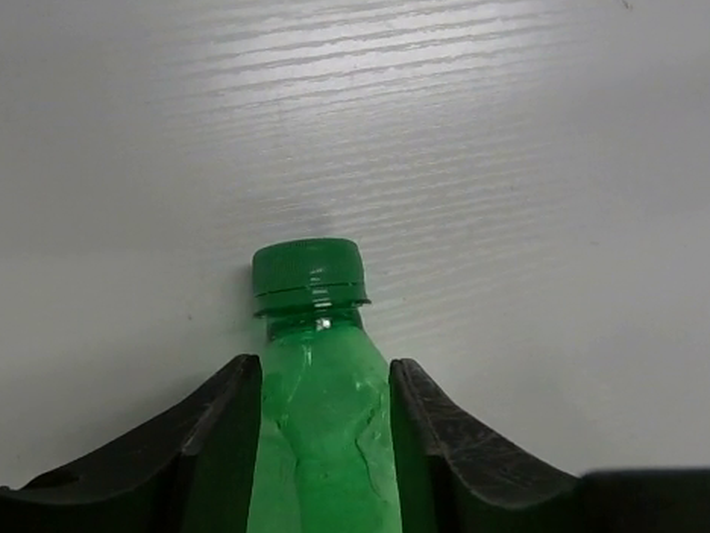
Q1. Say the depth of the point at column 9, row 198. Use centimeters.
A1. around 16.6 cm

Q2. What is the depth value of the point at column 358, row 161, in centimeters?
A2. around 18.5 cm

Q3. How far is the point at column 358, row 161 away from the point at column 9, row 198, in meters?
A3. around 0.101 m

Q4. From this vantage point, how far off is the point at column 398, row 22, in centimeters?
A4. around 18.5 cm

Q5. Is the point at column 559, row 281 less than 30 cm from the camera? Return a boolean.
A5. true

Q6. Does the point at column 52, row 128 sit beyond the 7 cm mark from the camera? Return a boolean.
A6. true

